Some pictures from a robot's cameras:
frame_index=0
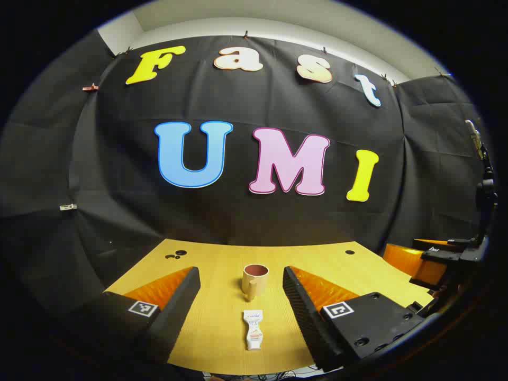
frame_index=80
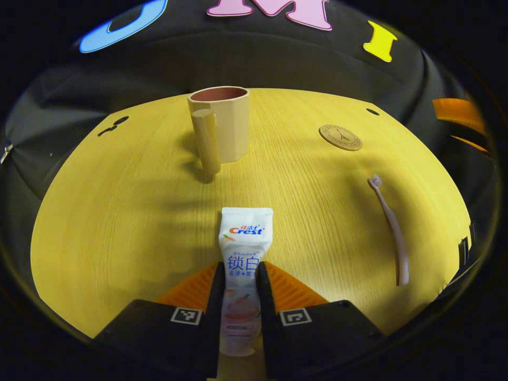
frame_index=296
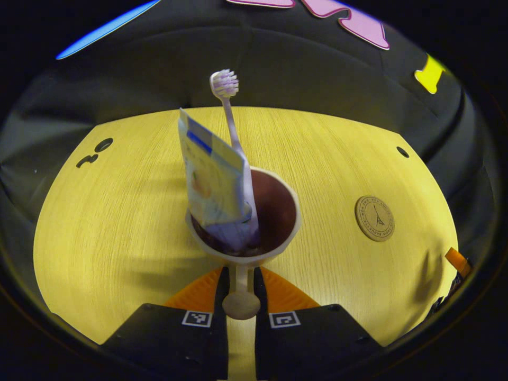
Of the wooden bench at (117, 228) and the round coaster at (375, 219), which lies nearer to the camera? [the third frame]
wooden bench
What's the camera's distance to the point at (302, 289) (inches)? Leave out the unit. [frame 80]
3.6
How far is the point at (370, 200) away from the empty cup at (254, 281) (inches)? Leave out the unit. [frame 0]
31.2
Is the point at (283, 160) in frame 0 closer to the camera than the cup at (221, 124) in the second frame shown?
No.
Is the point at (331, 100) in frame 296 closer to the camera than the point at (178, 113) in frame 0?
Yes.
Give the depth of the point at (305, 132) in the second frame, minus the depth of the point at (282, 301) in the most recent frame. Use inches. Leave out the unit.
7.7
